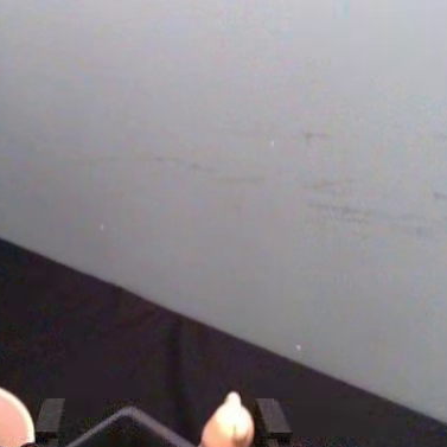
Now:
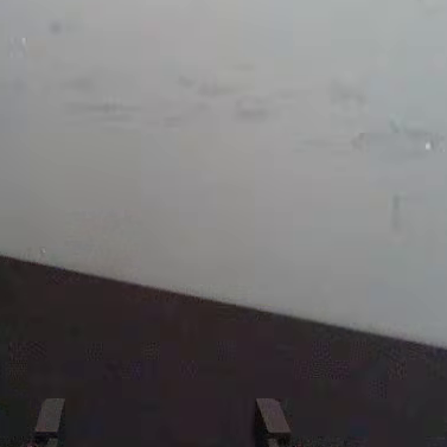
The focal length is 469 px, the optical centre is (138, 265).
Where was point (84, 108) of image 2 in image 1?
[321, 207]
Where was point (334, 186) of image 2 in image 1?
out of view
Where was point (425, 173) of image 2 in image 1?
out of view
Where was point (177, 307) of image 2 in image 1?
[391, 418]
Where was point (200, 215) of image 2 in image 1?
[432, 327]
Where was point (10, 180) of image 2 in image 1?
[231, 260]
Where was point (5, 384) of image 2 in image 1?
out of view
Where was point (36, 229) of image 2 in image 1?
[247, 308]
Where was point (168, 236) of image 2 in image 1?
[390, 342]
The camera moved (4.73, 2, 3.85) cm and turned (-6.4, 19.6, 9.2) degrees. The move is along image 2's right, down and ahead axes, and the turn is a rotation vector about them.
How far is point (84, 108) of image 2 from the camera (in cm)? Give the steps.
Same point in image 1: (321, 207)
Lens distortion: small
With the camera's turn undone = (321, 207) rotated by (6.4, -19.6, -9.2) degrees = (140, 143)
Parallax in x = 140 - 84 = 56 px
Pixels from centre = 140 - 138 = 2 px
Depth = (focal length * move right - pixels from centre * move ahead) / parallax = (469 * 4.73 - 2 * 3.85) / 56 = (2218.37 - 7.7) / 56 = 2210.67 / 56 = 39.5 cm
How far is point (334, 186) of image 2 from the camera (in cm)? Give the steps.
Same point in image 1: out of view, so can't triangulate
Depth by eye ≈ 34.8 cm
